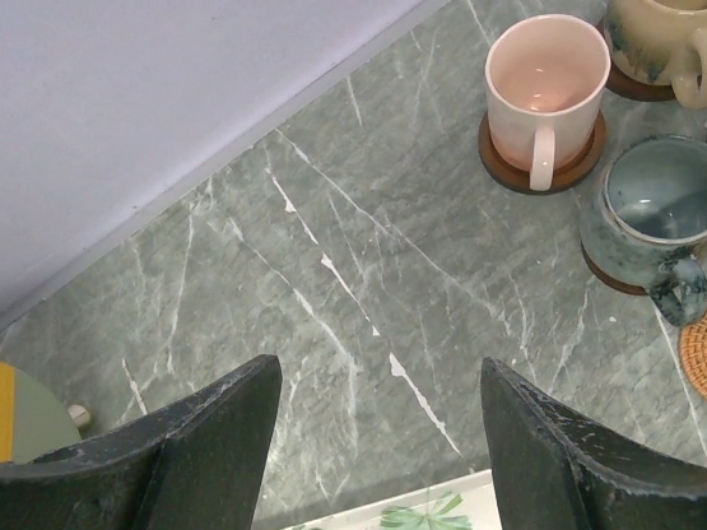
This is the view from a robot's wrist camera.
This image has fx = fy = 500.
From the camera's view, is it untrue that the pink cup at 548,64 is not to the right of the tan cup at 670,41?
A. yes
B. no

B

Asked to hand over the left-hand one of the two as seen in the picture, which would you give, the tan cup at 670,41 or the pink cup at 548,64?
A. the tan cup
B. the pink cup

B

